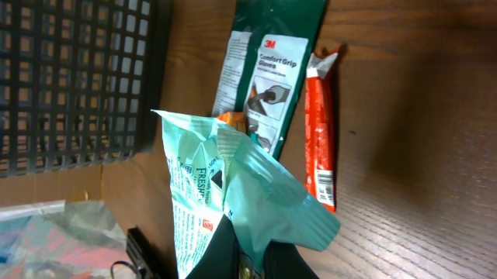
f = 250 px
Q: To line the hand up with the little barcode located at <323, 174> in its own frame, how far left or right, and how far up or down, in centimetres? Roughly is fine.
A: Move 7 centimetres to the right and 5 centimetres down.
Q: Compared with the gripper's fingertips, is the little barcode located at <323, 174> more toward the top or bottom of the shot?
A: The little barcode located at <323, 174> is nearer the top of the shot than the gripper's fingertips.
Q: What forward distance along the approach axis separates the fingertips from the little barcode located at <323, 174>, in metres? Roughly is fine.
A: Estimated 0.12 metres.
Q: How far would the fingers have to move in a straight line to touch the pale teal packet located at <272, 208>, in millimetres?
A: 21 millimetres.
